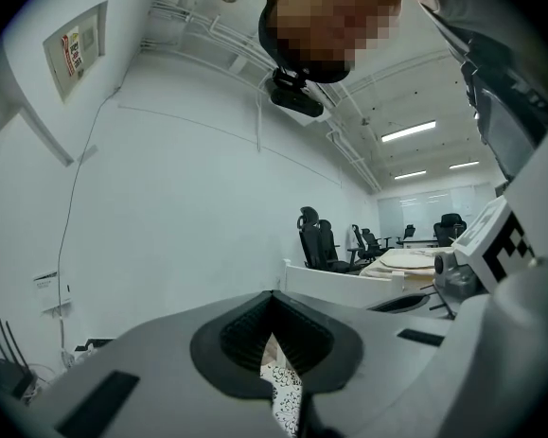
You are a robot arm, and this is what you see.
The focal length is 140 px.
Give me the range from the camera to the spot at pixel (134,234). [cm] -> 78.4 cm
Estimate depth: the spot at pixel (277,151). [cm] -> 187.1 cm
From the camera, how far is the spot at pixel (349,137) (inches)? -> 121.9 in
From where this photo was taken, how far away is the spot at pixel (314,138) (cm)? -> 261.5 cm
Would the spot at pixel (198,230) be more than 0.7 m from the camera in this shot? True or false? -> True
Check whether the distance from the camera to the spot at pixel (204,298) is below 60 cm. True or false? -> False
